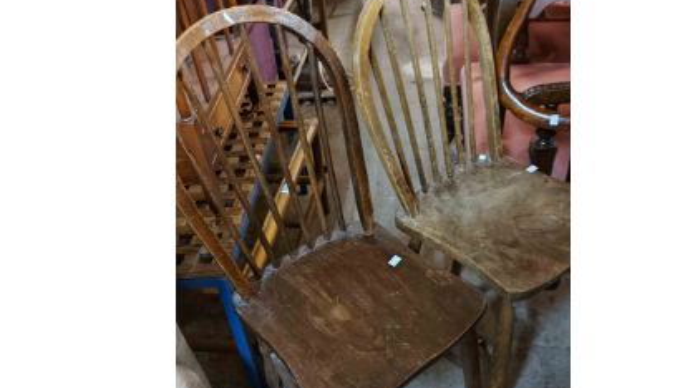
need distance the chair seat at x=359, y=320 to the wooden chair at x=340, y=264
about 0.140 m
